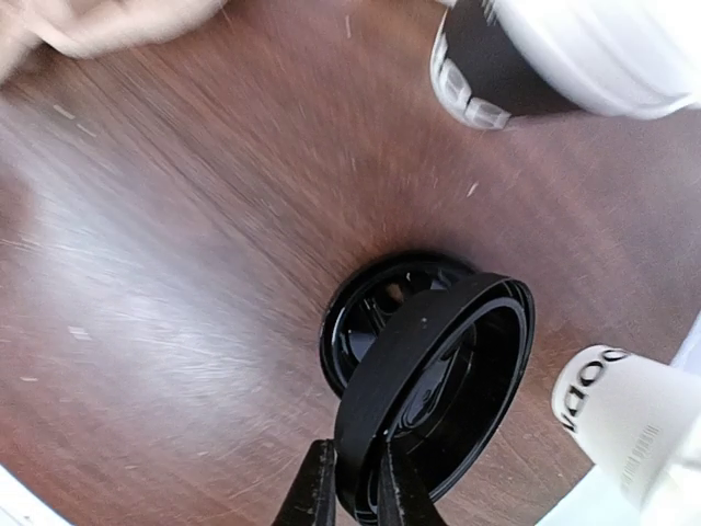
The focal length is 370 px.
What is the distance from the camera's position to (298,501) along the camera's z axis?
0.210ft

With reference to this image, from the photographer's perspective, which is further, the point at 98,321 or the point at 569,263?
the point at 569,263

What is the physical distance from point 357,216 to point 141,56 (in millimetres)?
149

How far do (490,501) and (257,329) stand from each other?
213 mm

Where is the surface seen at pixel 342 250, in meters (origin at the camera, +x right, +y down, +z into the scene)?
(-0.007, -0.005, 0.186)

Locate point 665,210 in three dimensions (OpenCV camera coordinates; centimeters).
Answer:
(23.4, -3.7, 21.2)

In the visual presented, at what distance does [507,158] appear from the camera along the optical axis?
0.190 metres

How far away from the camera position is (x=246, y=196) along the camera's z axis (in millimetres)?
176

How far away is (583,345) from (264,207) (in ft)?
0.717

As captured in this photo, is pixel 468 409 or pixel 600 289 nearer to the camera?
pixel 468 409

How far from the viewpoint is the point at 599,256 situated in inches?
8.15

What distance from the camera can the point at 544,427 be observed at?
22.1 cm

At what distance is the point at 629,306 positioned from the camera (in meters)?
0.217

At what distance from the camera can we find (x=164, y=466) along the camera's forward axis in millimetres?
190

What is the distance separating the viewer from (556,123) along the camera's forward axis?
0.627 feet

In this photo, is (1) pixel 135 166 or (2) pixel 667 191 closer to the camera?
(1) pixel 135 166

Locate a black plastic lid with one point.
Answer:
(438, 362)

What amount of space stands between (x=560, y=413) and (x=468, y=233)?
13.9cm
